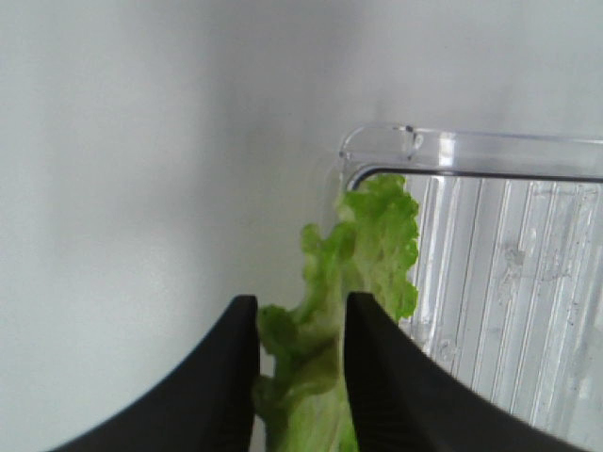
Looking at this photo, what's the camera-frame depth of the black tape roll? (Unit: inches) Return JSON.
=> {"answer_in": null}
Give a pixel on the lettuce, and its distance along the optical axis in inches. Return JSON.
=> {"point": [363, 253], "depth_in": 5.7}
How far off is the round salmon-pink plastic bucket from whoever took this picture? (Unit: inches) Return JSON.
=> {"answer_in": null}
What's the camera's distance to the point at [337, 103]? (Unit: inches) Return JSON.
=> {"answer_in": 6.9}
